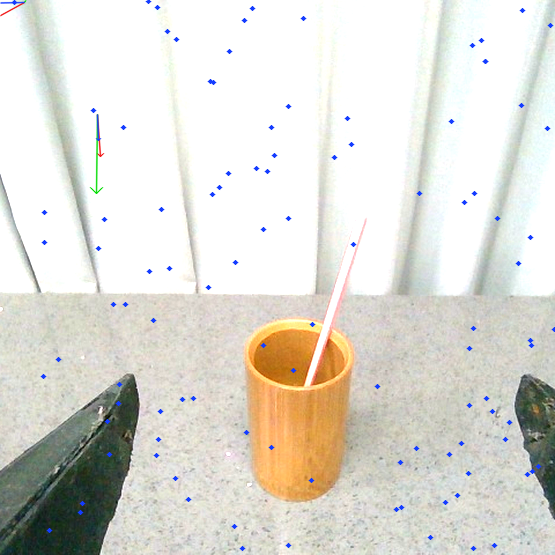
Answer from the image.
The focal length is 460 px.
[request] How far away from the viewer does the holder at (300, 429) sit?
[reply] 337 millimeters.
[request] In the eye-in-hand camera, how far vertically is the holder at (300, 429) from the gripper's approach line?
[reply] Down by 192 millimeters.
